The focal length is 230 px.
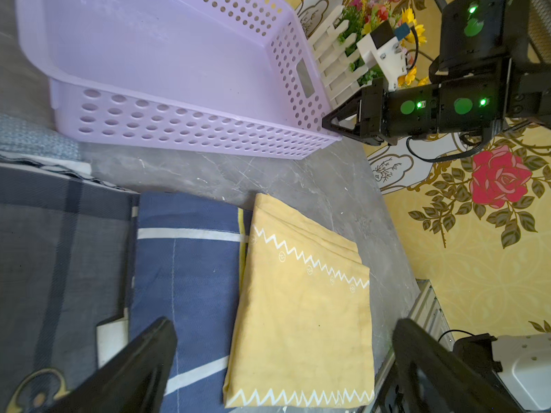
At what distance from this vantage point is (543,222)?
0.476 meters

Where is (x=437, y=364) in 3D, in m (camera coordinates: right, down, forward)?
(0.049, 0.045, 0.070)

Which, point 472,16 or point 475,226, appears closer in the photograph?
point 472,16

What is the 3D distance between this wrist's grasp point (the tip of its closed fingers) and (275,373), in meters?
0.165

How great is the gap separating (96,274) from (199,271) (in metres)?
0.076

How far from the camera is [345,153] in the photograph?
54.9 centimetres

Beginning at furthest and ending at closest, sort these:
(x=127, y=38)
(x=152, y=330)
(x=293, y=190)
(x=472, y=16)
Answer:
(x=293, y=190)
(x=127, y=38)
(x=472, y=16)
(x=152, y=330)

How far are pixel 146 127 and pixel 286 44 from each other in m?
0.335

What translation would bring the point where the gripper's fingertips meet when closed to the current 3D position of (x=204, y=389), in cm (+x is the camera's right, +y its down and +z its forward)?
(-5.8, 8.6, 8.9)

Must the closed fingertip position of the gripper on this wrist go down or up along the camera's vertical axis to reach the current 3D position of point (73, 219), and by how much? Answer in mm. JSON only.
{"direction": "up", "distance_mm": 40}

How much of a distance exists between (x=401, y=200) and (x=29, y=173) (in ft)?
2.410

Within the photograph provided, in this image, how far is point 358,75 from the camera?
0.508 metres

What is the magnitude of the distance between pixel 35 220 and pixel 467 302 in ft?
2.673

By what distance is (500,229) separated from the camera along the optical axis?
0.525 metres

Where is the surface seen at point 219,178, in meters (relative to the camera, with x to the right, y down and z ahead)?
(-0.068, -0.033, 0.286)

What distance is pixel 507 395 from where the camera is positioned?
27.3cm

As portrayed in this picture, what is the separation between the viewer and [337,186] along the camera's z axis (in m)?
0.475

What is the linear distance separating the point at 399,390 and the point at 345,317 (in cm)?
15.9

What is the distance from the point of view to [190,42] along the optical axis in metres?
0.318

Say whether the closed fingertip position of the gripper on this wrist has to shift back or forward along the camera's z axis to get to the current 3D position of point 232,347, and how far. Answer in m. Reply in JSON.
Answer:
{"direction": "forward", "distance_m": 0.116}

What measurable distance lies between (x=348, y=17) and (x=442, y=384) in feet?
2.108

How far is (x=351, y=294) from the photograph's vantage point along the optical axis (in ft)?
1.162

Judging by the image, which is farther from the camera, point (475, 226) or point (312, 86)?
point (475, 226)

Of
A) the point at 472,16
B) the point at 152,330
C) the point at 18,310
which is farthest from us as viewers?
the point at 472,16

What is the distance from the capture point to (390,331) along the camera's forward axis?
430 millimetres

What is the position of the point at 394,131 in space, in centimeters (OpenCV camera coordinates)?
(15.3, -9.0, 29.0)
